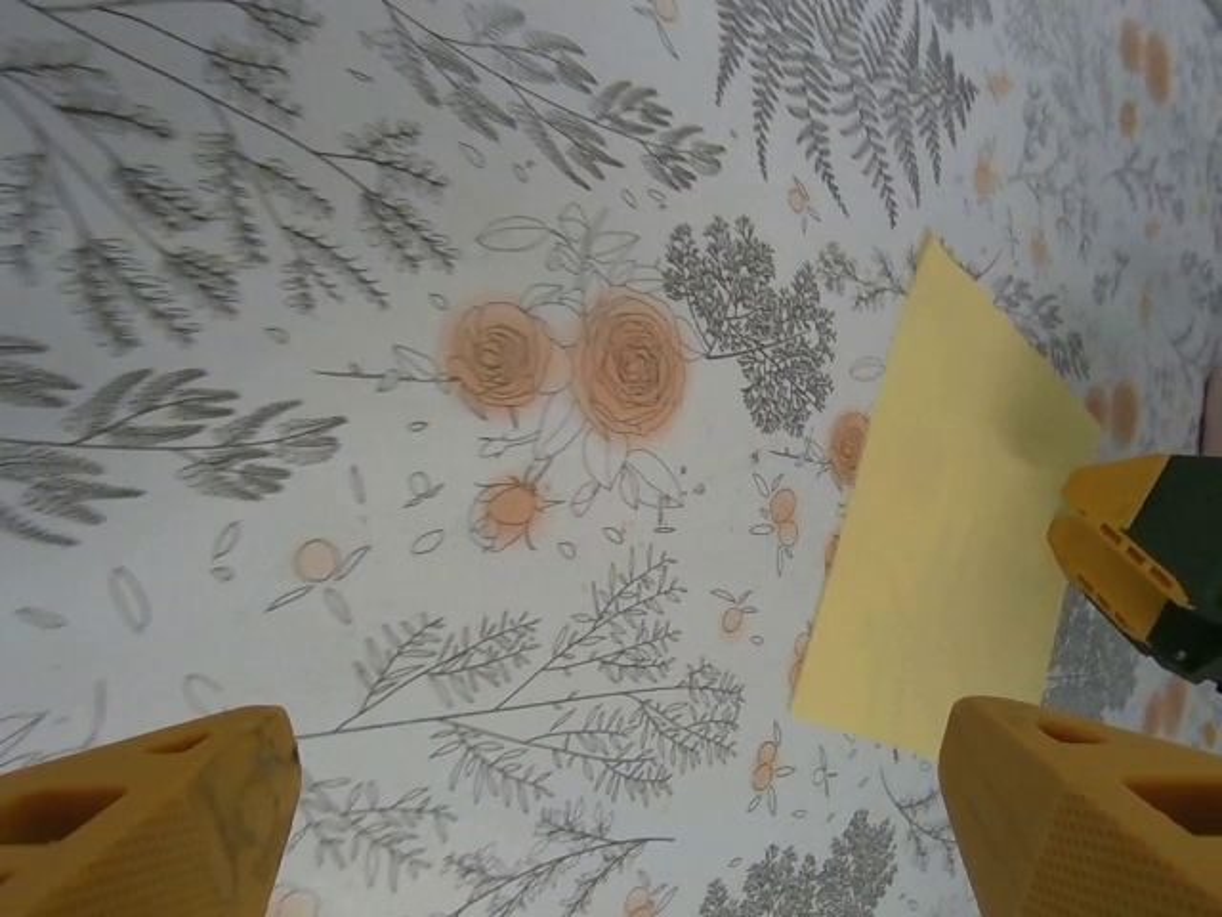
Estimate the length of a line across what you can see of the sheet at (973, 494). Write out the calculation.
Real span ≈ 19.4 cm
Edges: (902, 747), (1019, 334)
Apparent span = sqrt((1019 - 902)^2 + (747 - 334)^2) = 429 px
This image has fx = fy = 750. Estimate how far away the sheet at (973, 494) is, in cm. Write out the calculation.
Depth = focal length * real span / apparent span = 750 * 19.4 / 429 = 33.9 cm
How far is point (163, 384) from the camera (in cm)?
14.5
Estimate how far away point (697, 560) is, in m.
0.231
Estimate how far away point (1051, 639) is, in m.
0.382
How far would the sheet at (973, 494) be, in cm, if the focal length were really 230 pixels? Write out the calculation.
Depth = focal length * real span / apparent span = 230 * 19.4 / 429 = 10.4 cm
